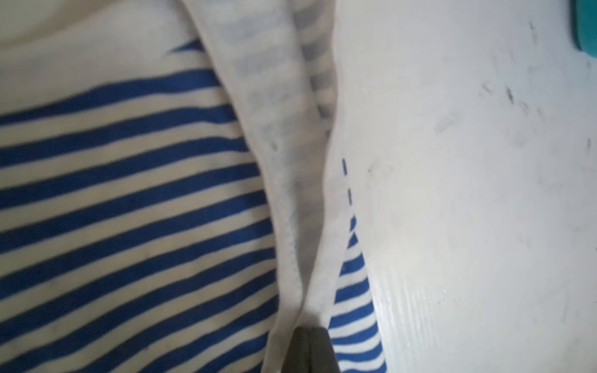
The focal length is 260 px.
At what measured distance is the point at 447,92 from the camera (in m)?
0.119

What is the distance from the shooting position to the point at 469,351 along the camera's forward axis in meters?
0.136

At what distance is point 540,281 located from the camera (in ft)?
0.516

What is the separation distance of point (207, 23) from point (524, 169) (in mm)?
174

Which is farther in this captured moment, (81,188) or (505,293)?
(505,293)

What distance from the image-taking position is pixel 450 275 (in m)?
0.127

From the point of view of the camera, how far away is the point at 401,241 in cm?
11.4

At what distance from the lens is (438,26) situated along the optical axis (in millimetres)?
114

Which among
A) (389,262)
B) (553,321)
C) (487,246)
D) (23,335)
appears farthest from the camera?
(553,321)

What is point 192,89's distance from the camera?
0.259 ft

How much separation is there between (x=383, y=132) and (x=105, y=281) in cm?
10.7

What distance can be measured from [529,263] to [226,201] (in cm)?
18.4

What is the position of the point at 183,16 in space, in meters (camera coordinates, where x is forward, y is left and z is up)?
(0.075, 0.032, 0.044)

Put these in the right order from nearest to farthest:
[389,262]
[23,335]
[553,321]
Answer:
1. [23,335]
2. [389,262]
3. [553,321]

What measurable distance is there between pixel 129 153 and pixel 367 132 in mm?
82

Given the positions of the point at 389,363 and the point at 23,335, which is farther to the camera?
the point at 389,363

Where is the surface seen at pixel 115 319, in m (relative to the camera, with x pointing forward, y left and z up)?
(0.076, 0.053, -0.036)

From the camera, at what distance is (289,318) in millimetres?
91

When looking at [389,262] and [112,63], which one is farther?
[389,262]

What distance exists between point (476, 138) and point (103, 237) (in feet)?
0.518

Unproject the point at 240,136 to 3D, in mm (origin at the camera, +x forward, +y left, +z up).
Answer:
(85, 19, 15)

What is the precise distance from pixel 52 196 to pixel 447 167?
145 millimetres

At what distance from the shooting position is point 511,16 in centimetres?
13.1
